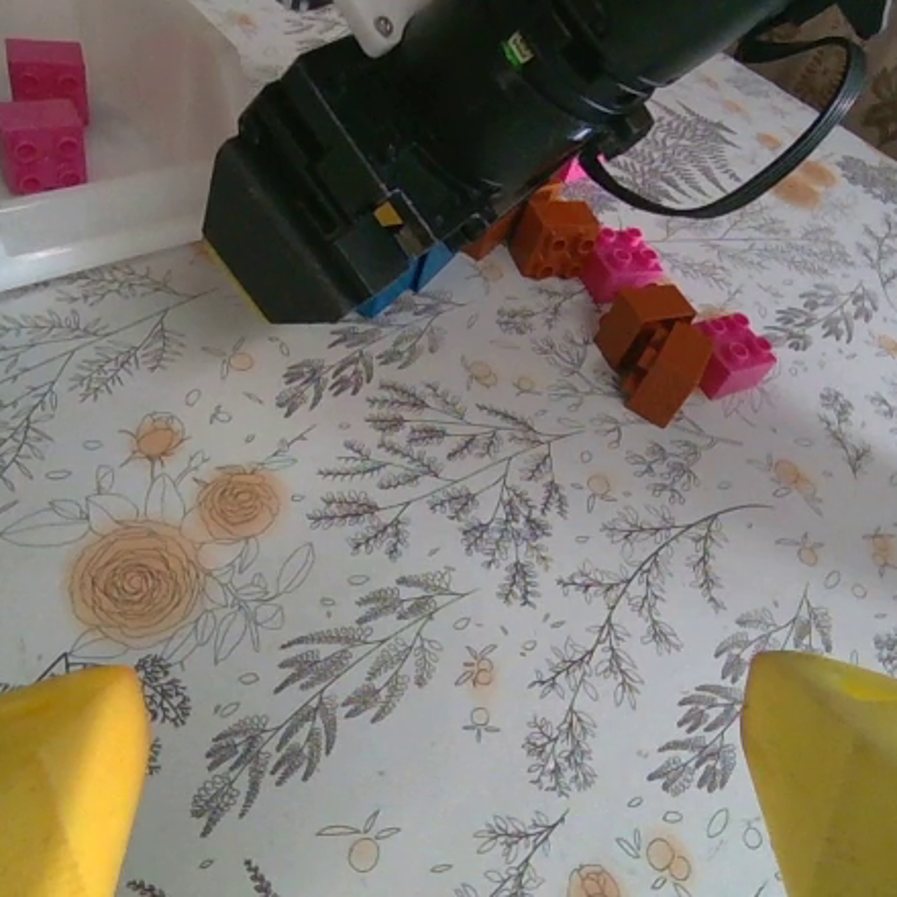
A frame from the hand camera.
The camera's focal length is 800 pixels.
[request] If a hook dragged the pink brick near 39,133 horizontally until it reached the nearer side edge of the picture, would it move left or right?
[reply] Left
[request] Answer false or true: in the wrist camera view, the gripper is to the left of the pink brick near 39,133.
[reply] False
